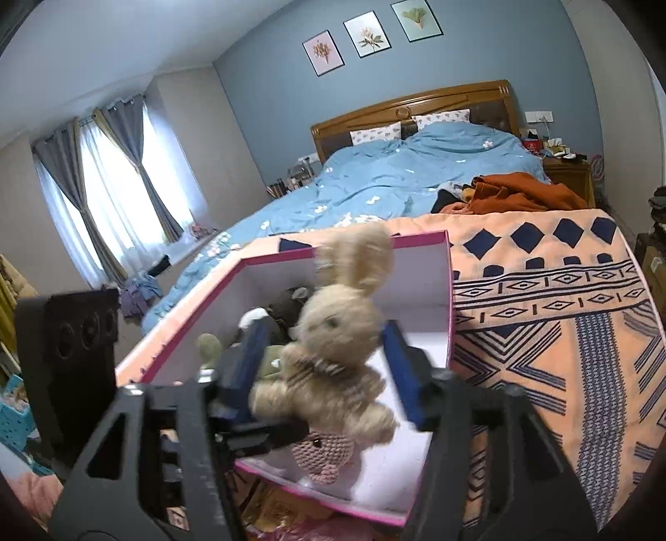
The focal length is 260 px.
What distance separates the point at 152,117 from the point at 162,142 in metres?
0.340

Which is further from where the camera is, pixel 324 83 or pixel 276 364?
pixel 324 83

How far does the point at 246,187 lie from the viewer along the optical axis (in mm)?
2601

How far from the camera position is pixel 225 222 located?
2.419m

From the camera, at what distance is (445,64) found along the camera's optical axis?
1273mm

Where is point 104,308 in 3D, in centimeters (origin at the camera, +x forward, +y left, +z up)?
(10.8, 12.8, -2.8)

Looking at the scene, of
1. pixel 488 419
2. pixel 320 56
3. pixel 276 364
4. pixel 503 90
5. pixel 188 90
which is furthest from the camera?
pixel 188 90

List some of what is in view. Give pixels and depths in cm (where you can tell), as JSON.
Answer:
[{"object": "pink box", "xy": [448, 266]}, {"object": "cream rabbit", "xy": [333, 346], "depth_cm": 9.6}]

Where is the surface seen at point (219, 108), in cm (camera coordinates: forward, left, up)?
(227.2, 111.5, 167.0)

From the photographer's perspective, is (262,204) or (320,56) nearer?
(320,56)

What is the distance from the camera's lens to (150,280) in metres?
1.817

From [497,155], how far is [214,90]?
2762 mm

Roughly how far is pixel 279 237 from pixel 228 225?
1.972 metres

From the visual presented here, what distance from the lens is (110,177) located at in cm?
170.1

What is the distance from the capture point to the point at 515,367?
173 millimetres

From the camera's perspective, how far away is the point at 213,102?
2195mm

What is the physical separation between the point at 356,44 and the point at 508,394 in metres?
2.275

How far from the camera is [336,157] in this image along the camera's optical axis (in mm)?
1834
